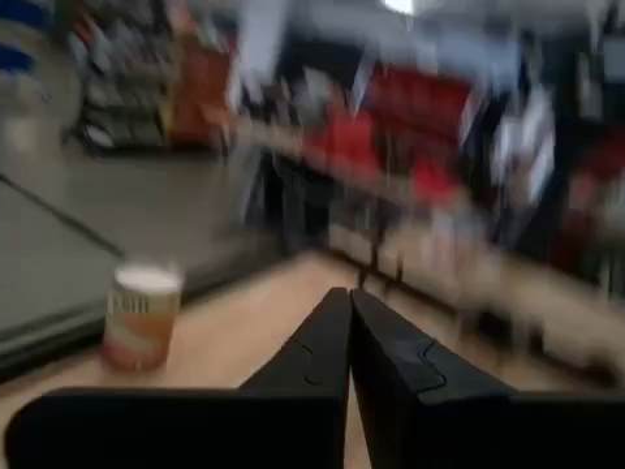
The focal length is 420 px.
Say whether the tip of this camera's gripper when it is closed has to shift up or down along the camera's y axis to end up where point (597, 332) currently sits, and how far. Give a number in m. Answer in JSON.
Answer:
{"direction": "down", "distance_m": 0.097}

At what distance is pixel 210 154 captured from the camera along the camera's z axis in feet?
16.195

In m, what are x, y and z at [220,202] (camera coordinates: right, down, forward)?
(-0.801, -0.278, 3.694)

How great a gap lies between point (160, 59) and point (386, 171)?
284.6 centimetres

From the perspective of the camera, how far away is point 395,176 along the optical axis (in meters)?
2.441

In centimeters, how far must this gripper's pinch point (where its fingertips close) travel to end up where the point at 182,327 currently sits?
43.9

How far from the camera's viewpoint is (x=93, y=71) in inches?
146.22

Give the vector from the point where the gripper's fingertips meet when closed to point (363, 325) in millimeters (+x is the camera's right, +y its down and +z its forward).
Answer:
(-1, -2, -26)

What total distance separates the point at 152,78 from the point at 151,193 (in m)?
1.401

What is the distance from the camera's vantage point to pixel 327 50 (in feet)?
15.073

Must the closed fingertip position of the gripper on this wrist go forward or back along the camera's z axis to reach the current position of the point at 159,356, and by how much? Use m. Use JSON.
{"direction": "forward", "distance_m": 0.310}

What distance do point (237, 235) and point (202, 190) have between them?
945mm

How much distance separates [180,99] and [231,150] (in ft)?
2.975

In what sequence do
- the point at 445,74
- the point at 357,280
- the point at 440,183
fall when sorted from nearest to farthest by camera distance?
the point at 357,280
the point at 440,183
the point at 445,74

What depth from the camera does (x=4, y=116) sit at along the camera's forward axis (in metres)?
4.179

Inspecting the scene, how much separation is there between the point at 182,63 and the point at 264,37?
1033 millimetres

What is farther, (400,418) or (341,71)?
(341,71)

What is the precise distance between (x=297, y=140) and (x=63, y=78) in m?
3.270

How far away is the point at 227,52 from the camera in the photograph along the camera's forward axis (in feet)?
15.000

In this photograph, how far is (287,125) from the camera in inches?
113.70

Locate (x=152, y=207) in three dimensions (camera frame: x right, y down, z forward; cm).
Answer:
(-119.3, -19.9, 315.9)

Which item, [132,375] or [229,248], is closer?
[132,375]

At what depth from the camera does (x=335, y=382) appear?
0.197ft

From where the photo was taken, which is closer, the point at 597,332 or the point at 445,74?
the point at 597,332

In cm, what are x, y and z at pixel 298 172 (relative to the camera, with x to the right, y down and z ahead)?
(-9.4, -42.7, 293.0)

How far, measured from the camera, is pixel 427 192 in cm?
236.2

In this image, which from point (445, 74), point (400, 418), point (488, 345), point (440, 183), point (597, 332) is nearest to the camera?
point (400, 418)
